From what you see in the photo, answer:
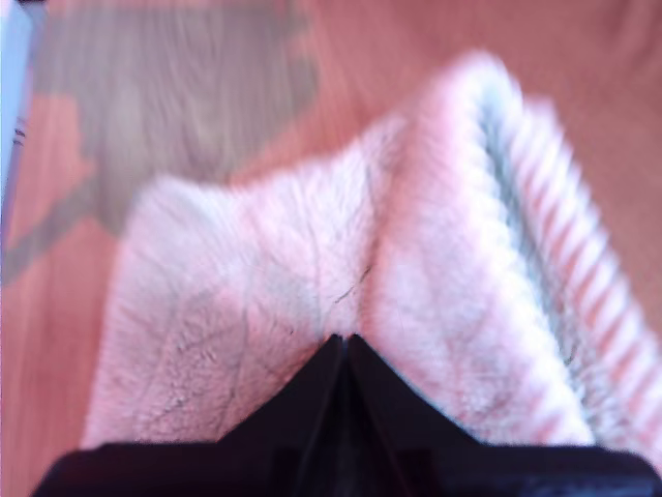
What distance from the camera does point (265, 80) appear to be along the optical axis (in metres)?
0.21

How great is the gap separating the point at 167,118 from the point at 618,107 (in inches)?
7.19

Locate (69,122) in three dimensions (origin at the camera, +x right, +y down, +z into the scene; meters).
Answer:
(-0.139, -0.067, 0.244)

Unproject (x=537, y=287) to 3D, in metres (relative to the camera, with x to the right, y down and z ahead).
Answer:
(0.049, 0.009, 0.115)

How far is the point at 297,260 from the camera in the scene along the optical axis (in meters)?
0.15

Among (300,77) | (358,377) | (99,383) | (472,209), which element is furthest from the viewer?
(300,77)

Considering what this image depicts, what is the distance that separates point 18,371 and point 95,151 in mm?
104

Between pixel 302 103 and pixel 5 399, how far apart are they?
16.3 centimetres

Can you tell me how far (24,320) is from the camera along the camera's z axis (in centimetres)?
19.2

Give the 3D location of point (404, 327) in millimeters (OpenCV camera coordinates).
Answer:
(18, 20, 124)

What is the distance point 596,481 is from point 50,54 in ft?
1.11

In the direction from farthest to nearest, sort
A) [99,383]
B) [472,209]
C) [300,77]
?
[300,77], [99,383], [472,209]

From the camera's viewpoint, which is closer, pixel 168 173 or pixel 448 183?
pixel 448 183

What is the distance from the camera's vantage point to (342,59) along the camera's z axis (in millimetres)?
197

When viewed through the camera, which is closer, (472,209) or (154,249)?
(472,209)

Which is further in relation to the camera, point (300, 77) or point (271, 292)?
point (300, 77)

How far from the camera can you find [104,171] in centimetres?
21.7

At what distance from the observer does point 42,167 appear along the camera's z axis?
235 mm

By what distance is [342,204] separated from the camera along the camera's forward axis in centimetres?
15.5

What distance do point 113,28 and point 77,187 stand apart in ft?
0.37

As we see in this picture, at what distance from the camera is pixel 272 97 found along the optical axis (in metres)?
0.20

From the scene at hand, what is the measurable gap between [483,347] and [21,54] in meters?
0.32

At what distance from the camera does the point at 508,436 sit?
0.11 m
